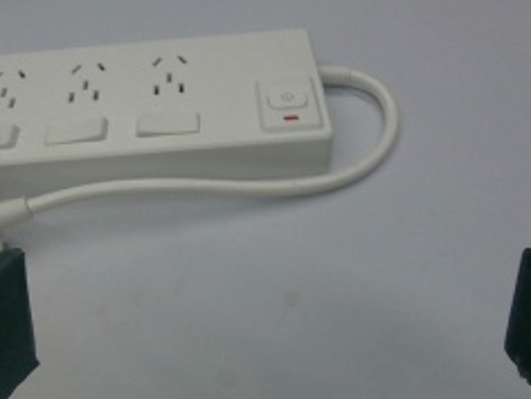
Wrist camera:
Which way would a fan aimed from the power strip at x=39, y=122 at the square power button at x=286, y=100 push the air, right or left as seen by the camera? Right.
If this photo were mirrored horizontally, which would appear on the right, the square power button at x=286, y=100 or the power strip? The power strip.
